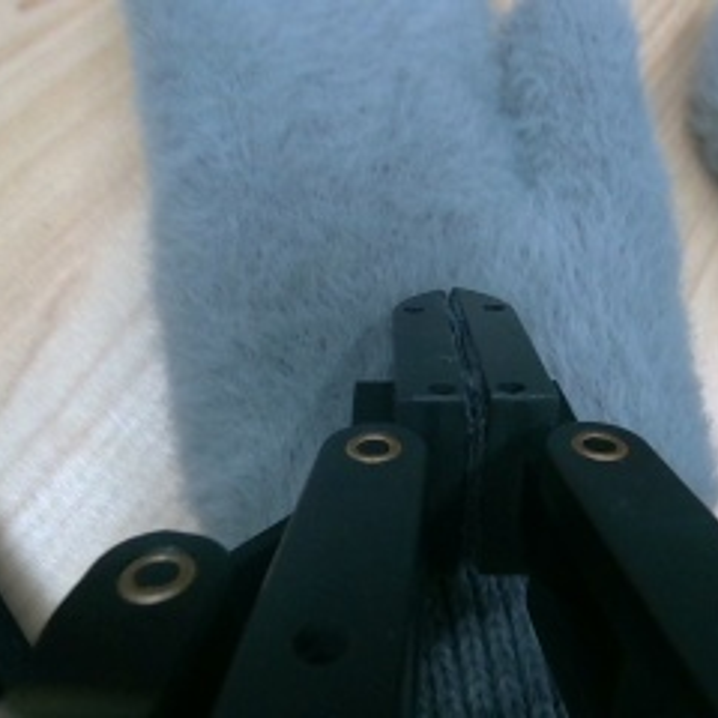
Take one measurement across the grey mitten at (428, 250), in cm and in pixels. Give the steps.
Physical size ≈ 10.3 cm
Edges: (154, 278), (672, 226)
Apparent size = √((672 - 154)² + (278 - 226)²) = 521 px
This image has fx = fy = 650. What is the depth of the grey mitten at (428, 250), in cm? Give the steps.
Depth = focal length × physical size / apparent size = 650 × 10.3 / 521 = 12.9 cm
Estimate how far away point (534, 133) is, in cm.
13.7
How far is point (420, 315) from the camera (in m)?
0.106
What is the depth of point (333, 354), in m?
0.115
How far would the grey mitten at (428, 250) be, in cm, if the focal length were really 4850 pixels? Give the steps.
Depth = focal length × physical size / apparent size = 4850 × 10.3 / 521 = 95.9 cm
